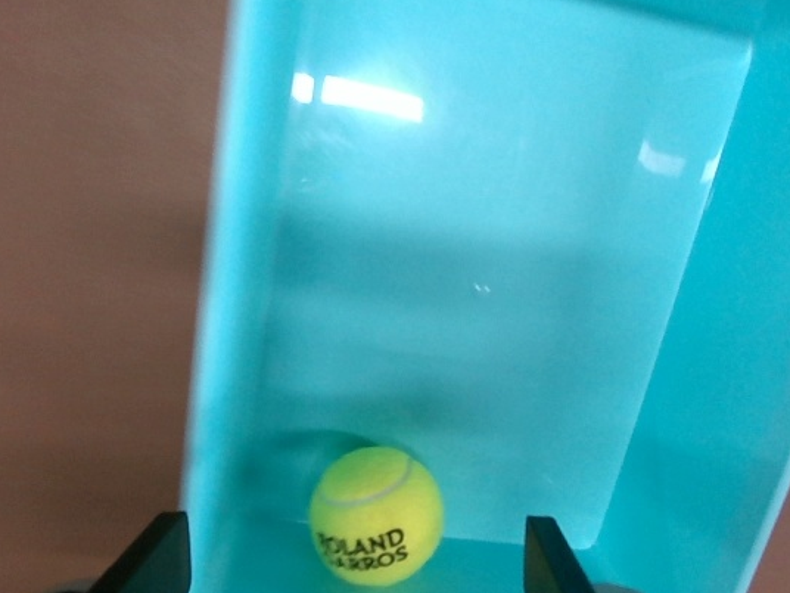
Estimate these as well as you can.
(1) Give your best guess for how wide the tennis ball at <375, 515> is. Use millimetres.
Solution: 66
